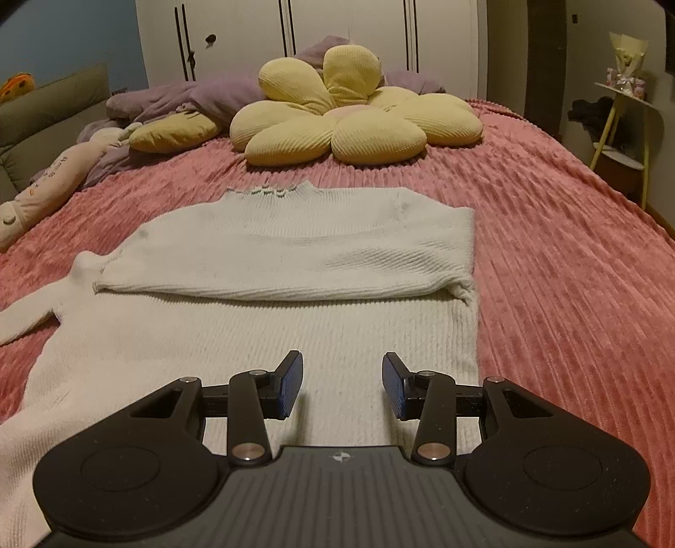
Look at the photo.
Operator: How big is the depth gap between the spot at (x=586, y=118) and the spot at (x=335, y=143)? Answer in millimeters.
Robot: 903 millimeters
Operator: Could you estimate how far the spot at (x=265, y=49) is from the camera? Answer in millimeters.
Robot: 1662 millimeters
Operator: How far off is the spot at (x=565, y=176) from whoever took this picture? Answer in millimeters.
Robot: 386 millimeters
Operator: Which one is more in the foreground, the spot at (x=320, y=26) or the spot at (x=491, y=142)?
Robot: the spot at (x=491, y=142)
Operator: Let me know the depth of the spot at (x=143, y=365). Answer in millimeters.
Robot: 197 millimeters
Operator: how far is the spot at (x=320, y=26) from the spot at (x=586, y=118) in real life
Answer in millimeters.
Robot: 1843 millimeters
